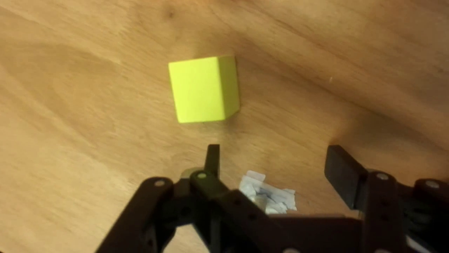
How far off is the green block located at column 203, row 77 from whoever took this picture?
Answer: 13.7cm
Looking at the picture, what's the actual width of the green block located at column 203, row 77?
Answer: 3.9cm
